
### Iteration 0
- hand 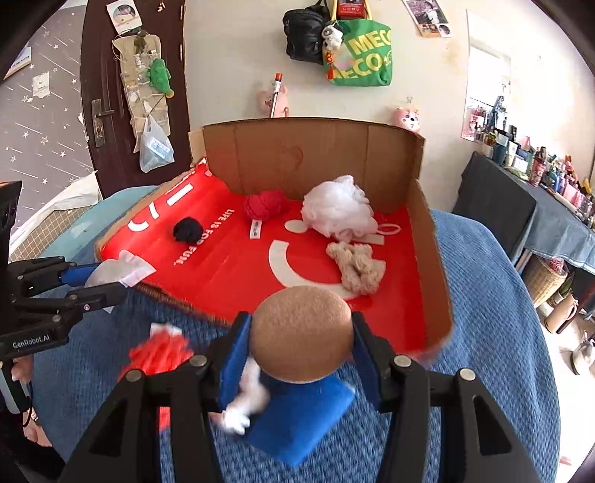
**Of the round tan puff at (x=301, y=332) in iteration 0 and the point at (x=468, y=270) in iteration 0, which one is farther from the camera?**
point at (x=468, y=270) in iteration 0


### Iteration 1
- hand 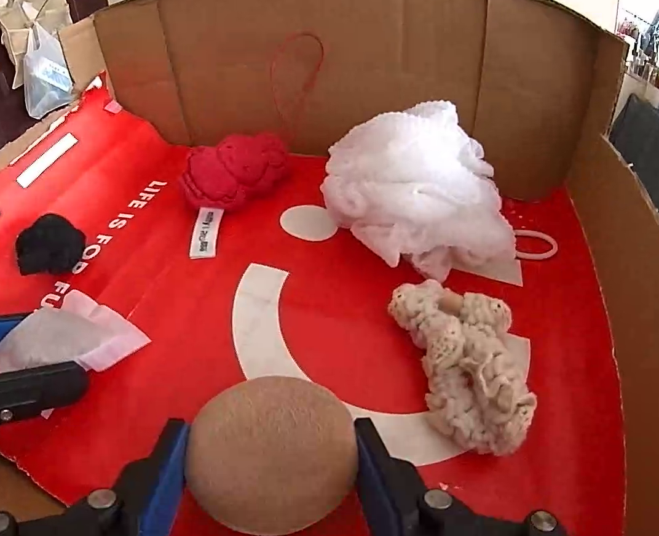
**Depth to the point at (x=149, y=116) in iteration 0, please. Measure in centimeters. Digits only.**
94.7


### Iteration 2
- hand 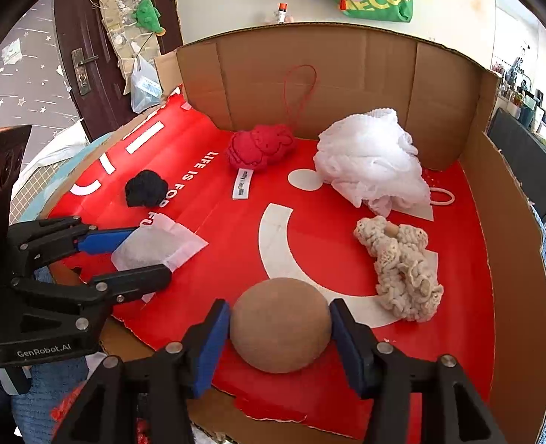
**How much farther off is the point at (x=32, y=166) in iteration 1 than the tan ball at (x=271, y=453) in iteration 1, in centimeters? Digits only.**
10.5

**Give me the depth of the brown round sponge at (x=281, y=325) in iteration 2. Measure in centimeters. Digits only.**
10.1


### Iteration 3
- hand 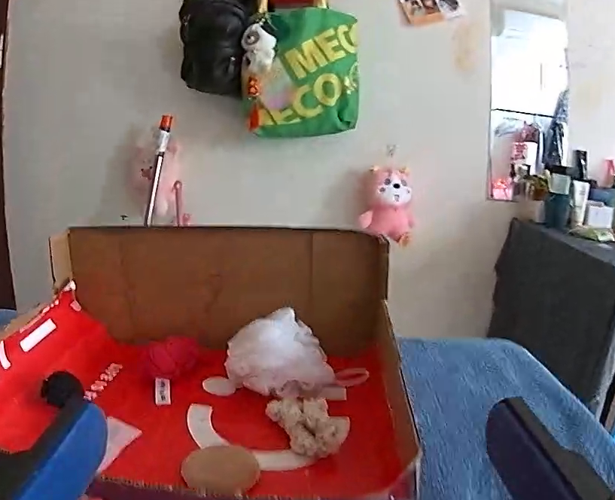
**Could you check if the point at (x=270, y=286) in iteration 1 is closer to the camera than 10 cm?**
no

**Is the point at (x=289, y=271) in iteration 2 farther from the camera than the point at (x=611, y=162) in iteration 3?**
no

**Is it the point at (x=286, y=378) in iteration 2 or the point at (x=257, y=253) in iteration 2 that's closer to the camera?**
point at (x=286, y=378) in iteration 2

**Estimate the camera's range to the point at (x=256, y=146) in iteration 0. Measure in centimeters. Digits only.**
34.8

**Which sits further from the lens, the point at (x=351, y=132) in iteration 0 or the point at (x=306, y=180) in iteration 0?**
point at (x=306, y=180) in iteration 0

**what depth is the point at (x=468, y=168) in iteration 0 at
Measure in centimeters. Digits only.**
102.0

